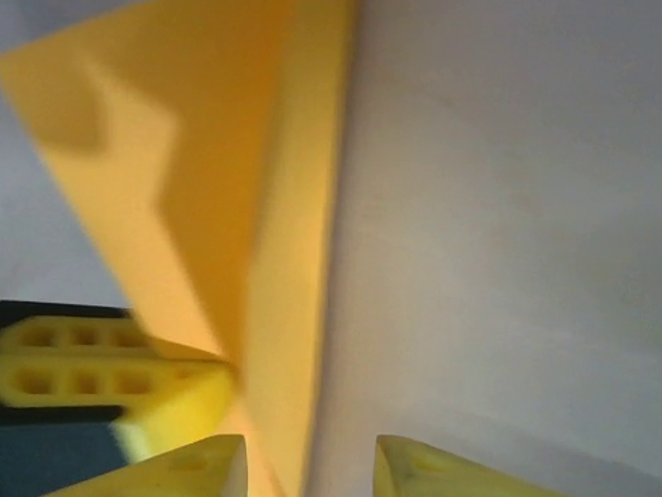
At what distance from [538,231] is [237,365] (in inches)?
3.29

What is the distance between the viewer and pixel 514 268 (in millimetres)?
116

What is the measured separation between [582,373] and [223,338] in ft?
0.277

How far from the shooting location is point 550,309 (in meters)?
0.113

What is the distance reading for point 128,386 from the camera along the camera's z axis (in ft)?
0.459

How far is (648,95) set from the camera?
9.1 cm

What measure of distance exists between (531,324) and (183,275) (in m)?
0.081

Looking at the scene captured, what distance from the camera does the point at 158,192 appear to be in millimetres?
125

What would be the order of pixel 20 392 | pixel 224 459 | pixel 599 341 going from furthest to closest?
pixel 20 392, pixel 599 341, pixel 224 459

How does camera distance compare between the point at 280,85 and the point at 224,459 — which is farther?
the point at 280,85

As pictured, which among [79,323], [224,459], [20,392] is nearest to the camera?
[224,459]

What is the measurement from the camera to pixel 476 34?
0.353ft

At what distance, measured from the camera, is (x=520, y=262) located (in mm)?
115

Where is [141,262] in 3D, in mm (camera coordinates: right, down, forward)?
(-47, 4, 135)

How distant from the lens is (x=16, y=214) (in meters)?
0.376

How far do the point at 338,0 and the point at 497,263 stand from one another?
0.215 ft

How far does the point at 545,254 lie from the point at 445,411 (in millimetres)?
52

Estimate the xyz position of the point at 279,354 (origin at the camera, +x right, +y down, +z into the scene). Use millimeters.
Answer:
(-14, 29, 152)

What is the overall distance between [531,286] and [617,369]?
0.072ft

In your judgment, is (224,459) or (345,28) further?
(345,28)

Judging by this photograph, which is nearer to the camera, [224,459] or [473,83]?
[224,459]

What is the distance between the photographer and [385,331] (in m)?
0.148

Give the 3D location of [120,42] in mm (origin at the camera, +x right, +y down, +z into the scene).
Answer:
(-43, -42, 113)
